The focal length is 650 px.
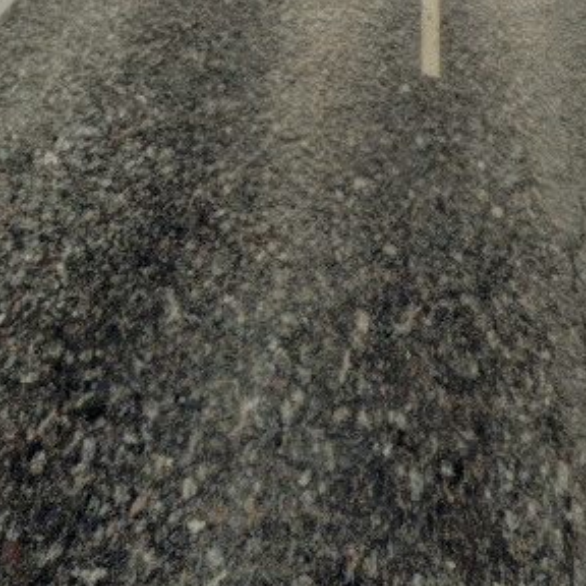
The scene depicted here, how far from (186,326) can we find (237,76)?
8.56ft

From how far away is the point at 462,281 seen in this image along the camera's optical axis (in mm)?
4209

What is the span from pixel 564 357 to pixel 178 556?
8.21ft

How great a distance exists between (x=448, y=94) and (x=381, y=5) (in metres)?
1.54

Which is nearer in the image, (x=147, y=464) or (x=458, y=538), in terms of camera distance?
(x=458, y=538)

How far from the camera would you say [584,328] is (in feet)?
13.2

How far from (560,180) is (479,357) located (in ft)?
6.86

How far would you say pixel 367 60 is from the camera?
5.94m

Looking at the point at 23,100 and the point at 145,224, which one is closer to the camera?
the point at 145,224

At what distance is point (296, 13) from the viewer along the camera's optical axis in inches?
251

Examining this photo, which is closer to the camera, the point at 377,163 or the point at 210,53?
the point at 377,163

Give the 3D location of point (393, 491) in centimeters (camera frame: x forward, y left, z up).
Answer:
(320, -52, -101)

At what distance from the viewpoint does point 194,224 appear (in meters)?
4.41

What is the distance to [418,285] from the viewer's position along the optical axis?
4.15 meters

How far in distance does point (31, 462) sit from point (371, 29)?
16.0 ft

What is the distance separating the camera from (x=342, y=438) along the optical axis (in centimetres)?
340

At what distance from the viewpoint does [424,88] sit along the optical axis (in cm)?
572

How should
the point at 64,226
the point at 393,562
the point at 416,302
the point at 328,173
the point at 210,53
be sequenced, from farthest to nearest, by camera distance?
1. the point at 210,53
2. the point at 328,173
3. the point at 64,226
4. the point at 416,302
5. the point at 393,562

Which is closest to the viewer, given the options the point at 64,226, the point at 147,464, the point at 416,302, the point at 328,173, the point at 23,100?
the point at 147,464

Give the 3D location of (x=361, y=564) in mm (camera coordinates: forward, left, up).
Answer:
(2951, -326, -1276)

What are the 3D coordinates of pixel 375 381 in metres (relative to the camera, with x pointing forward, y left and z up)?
(3.65, -0.48, -0.51)

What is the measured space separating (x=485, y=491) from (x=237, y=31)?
15.1 feet

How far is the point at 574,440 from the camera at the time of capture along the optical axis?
11.3 ft
